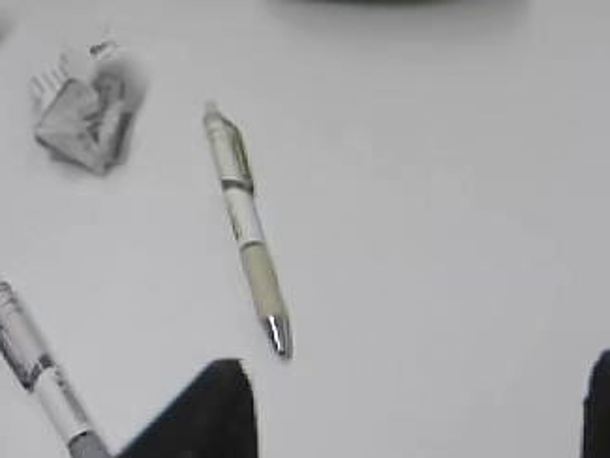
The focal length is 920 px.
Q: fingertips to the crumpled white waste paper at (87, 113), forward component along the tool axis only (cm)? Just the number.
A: 31.0
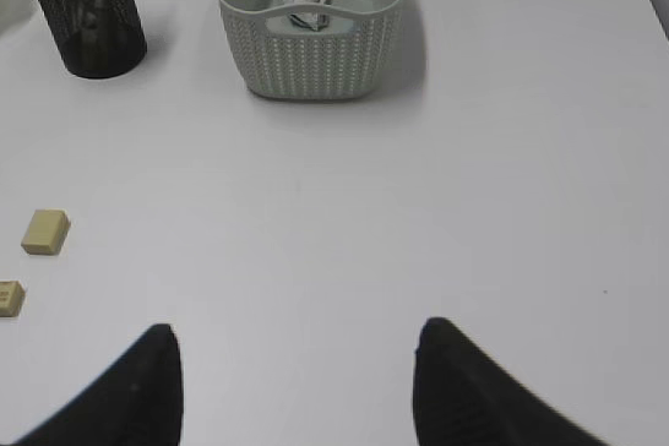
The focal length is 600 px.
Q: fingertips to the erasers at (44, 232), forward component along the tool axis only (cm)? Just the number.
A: 29.2
